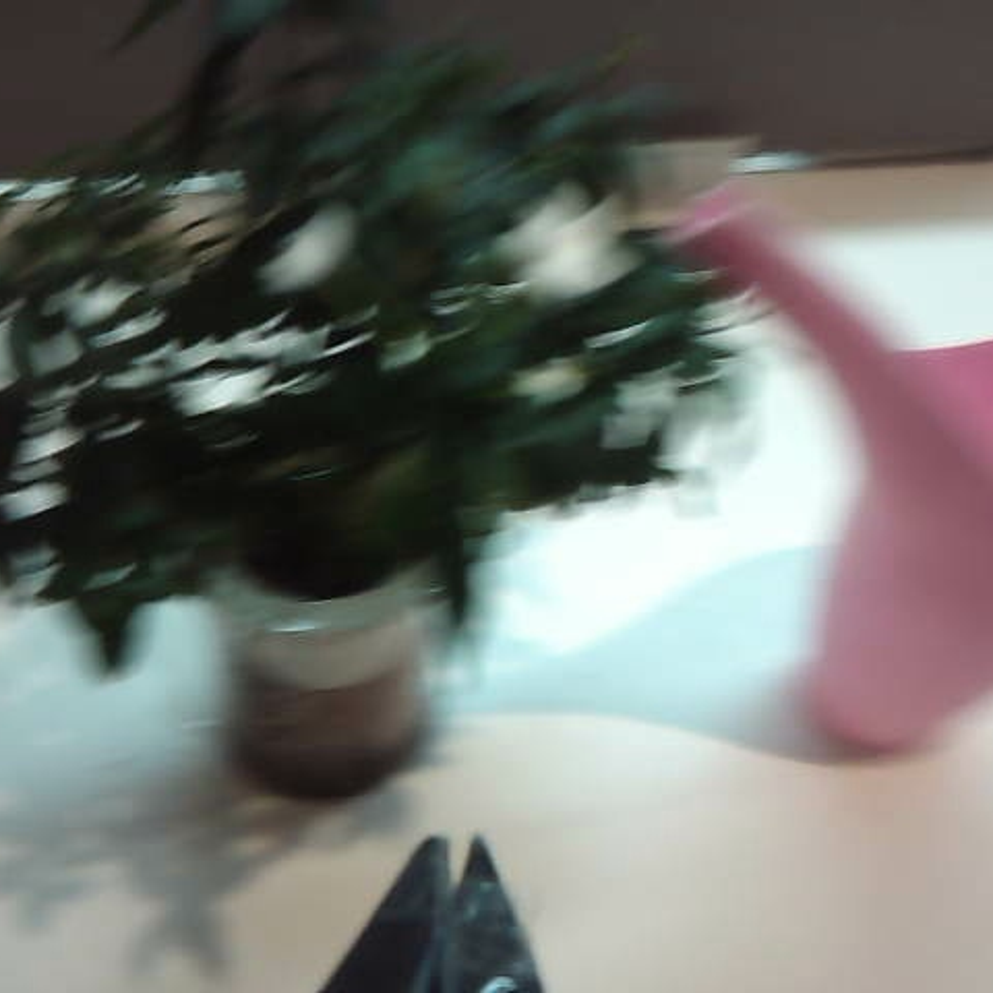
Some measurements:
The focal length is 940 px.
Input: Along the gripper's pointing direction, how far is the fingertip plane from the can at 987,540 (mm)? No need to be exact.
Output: 211 millimetres
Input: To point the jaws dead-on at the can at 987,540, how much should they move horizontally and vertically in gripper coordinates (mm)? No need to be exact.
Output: right by 157 millimetres, then down by 89 millimetres
